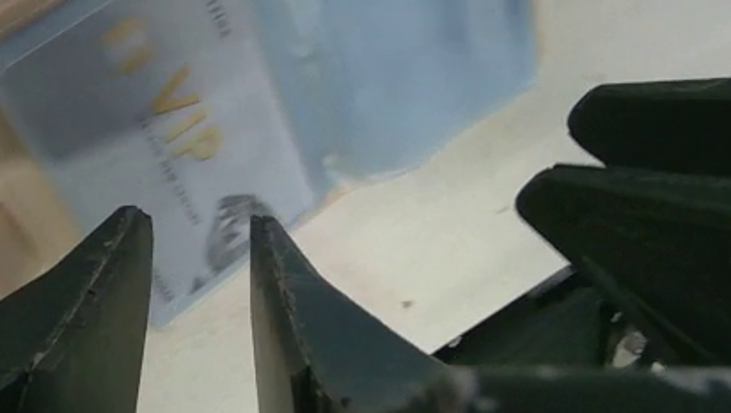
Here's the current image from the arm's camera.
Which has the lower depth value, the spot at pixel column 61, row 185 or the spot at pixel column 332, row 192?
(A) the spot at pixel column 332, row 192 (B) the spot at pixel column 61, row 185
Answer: (B)
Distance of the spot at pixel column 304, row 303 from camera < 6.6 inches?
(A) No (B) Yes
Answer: (B)
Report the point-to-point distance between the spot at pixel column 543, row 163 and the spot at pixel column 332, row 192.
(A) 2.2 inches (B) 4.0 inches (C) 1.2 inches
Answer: (B)
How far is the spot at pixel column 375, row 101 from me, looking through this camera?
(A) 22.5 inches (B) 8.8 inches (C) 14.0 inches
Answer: (B)
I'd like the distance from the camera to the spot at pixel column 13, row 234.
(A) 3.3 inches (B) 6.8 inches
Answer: (B)
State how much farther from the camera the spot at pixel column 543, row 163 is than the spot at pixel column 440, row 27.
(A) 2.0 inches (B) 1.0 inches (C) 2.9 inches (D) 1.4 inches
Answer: (C)
